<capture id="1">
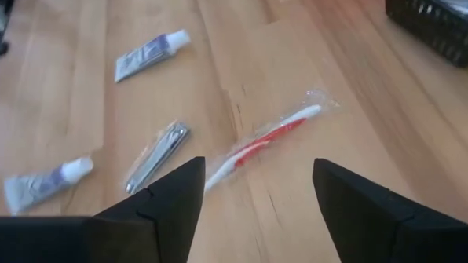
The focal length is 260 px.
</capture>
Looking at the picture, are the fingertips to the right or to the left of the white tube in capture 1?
right
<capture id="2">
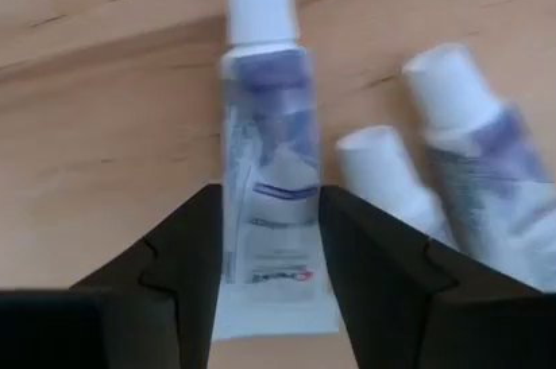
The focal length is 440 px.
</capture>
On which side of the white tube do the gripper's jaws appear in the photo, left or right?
left
